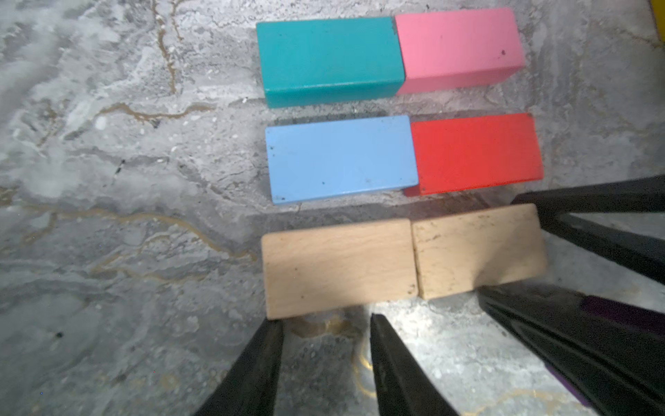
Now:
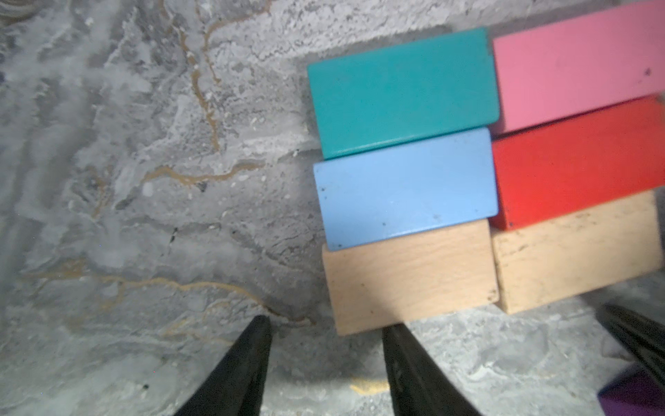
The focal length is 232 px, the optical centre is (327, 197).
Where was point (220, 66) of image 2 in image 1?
[184, 28]
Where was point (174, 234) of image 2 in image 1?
[120, 166]
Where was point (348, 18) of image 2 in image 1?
[292, 4]
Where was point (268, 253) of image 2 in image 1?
[213, 188]
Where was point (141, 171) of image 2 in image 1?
[97, 107]
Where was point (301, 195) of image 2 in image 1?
[248, 135]
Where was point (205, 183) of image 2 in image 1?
[158, 120]
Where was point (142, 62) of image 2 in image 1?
[115, 19]
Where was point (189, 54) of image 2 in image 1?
[158, 17]
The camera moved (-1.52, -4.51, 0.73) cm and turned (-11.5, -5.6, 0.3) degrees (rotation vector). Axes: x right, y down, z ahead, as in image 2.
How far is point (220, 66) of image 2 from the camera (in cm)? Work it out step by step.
Match in image 1: (184, 28)
Lens distortion: small, but non-square pixels can throw off triangulation
Depth by eye ≈ 8.6 cm
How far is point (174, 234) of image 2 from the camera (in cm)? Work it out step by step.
Match in image 1: (120, 166)
Lens distortion: small
With the camera's turn undone = (120, 166) rotated by (11.5, 5.6, -0.3) degrees = (149, 122)
Shift in y = 122 - 234 = -112 px
Pixels from centre = 122 - 197 = -75 px
Depth = (focal length × move down - pixels from centre × move ahead) / shift = (232 × (-4.51) - (-75) × 0.73) / (-112) = (-1046.32 - (-54.75)) / (-112) = -991.57 / (-112) = 8.9 cm
